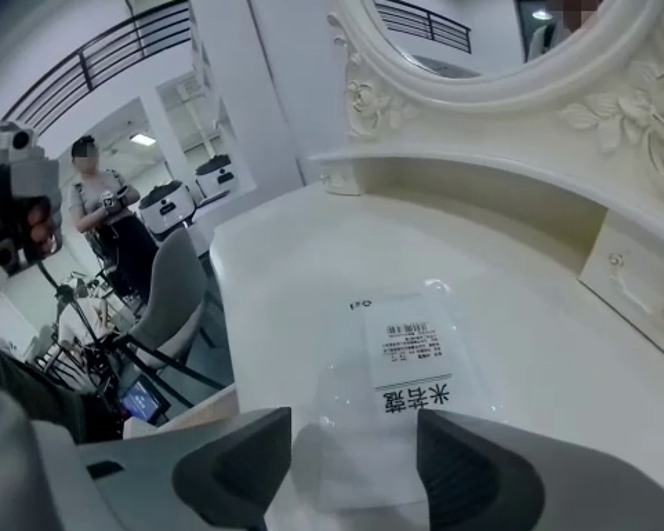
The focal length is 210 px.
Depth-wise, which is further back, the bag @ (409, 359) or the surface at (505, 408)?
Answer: bag @ (409, 359)
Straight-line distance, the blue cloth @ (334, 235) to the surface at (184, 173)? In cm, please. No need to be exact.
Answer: no blue cloth in view
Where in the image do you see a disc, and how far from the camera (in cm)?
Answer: disc not visible
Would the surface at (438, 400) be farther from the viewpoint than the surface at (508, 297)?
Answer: no
